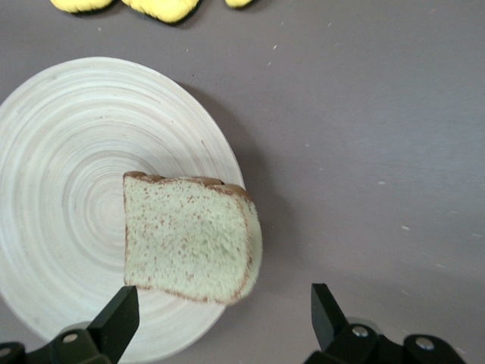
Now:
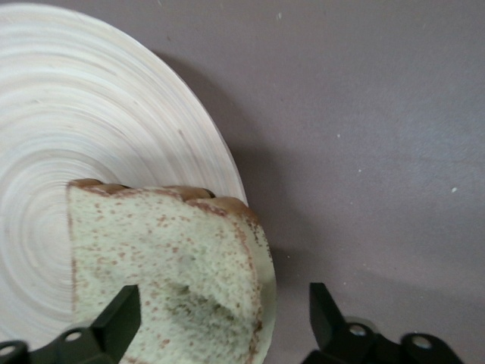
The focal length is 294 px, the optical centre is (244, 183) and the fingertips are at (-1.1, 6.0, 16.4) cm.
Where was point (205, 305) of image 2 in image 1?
[217, 250]
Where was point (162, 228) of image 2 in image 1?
[190, 203]
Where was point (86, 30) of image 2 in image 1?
[142, 74]
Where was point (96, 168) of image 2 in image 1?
[141, 164]
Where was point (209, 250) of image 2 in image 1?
[221, 216]
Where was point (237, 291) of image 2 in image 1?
[237, 240]
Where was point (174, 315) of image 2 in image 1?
[197, 258]
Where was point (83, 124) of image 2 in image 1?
[134, 134]
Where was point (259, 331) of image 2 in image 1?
[250, 264]
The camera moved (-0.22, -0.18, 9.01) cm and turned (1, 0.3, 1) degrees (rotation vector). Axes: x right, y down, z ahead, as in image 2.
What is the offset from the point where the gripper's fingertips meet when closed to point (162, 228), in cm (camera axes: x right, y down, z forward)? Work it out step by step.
Same point in image 1: (190, 203)
Lens distortion: small
Corrected for the turn = (190, 203) rotated by (-1, -0.3, -1) degrees = (189, 209)
Parallax in x = 189 - 162 = 27 px
Pixels from centre = 189 - 244 = -55 px
Depth = (focal length × move right - pixels from centre × move ahead) / parallax = (294 × (-0.22) - (-55) × 9.01) / 27 = (-64.68 - (-495.55)) / 27 = 430.87 / 27 = 16.0 cm
Right of the camera = (x - centre x) × depth / focal length = (162 - 244) × 16.0 / 294 = -4.5 cm
Down from the camera = (y - centre y) × depth / focal length = (228 - 183) × 16.0 / 294 = 2.4 cm
From the fingertips = (right, down, depth) - fingertips = (-4.5, 2.4, 16.0) - (-1.1, 6.0, 16.4) = (-3.4, -3.6, -0.4) cm
Would the fingertips close on that exact spot? no
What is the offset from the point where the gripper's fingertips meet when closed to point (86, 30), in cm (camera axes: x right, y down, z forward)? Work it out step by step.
Same point in image 1: (142, 74)
Lens distortion: small
Corrected for the turn = (142, 74) rotated by (-1, -0.3, -1) degrees = (139, 81)
Parallax in x = 139 - 86 = 53 px
Pixels from centre = 139 - 244 = -105 px
Depth = (focal length × move right - pixels from centre × move ahead) / parallax = (294 × (-0.22) - (-105) × 9.01) / 53 = (-64.68 - (-946.05)) / 53 = 881.37 / 53 = 16.6 cm
Right of the camera ≈ -9.1 cm
Down from the camera ≈ -8.7 cm
From the fingertips = (right, down, depth) - fingertips = (-9.1, -8.7, 16.6) - (-1.1, 6.0, 16.4) = (-8.0, -14.7, 0.2) cm
Would the fingertips close on that exact spot? no
